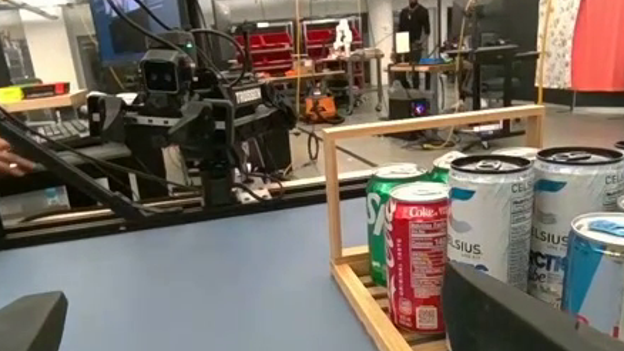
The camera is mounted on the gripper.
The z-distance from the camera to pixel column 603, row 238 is 263 millimeters.
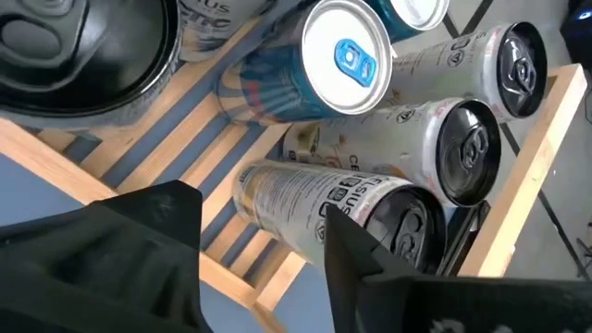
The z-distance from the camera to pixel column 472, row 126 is 151 millimeters.
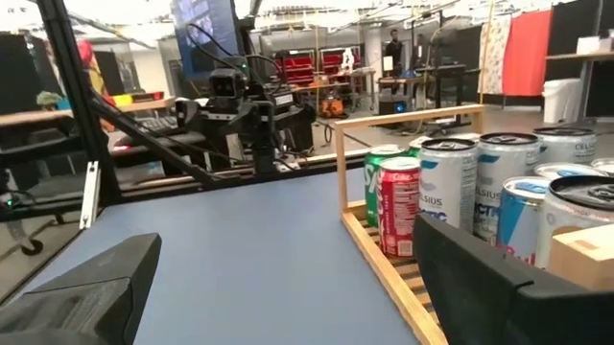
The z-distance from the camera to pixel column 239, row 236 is 511 millimeters.
